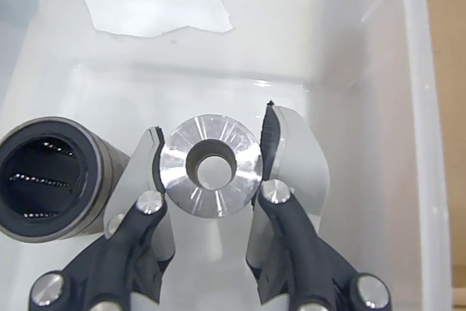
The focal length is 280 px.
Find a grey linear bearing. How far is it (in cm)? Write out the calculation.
Location: (102, 167)
Endpoints: (25, 242), (72, 120)
Apparent size = √((72 - 25)² + (242 - 120)²) = 131 px
Real size ≈ 5.1 cm
Distance = focal length × real size / apparent size = 280 × 5.1 / 131 = 10.9 cm
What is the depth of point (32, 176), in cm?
13.0
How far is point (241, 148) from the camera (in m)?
0.108
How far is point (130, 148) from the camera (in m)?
0.189
